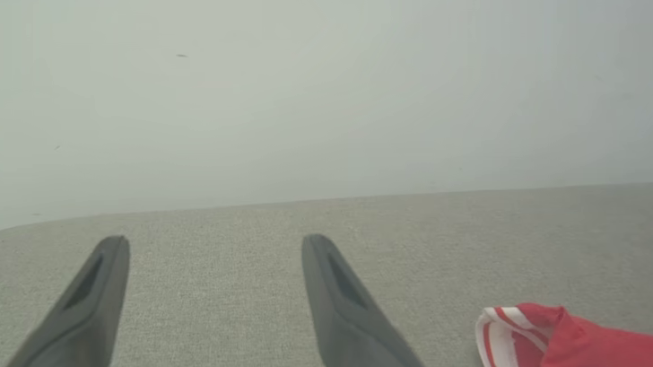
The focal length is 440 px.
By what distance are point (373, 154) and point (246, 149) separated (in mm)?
193

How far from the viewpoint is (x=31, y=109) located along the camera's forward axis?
57.7 cm

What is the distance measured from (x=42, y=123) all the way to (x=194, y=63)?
0.24 meters

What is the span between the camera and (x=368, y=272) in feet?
1.22

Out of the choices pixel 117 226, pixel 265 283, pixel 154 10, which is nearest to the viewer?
pixel 265 283

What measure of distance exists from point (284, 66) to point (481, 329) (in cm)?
44.7

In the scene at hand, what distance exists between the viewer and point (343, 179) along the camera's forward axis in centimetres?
70.3

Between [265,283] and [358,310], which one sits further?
[265,283]

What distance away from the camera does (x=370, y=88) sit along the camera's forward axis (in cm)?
66.3

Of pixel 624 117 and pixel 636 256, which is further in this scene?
pixel 624 117

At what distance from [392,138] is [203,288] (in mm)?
430

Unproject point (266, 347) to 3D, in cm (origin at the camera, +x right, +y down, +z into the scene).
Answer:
(-3.9, 11.0, 28.6)

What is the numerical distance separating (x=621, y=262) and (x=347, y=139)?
0.37m

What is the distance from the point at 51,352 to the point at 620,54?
82.6 centimetres

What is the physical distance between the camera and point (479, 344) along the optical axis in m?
0.29

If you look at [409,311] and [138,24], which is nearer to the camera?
[409,311]

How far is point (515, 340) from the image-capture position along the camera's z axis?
11.43 inches

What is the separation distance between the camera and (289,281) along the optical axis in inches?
14.08

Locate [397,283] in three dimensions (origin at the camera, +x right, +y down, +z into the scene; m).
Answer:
(0.055, 0.079, 0.359)

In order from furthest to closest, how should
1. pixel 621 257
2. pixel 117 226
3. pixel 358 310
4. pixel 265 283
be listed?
pixel 117 226, pixel 621 257, pixel 265 283, pixel 358 310

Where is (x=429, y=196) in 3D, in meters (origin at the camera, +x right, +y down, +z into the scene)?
(0.115, 0.016, 0.540)

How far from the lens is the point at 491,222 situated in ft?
1.53

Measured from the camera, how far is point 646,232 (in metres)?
0.45
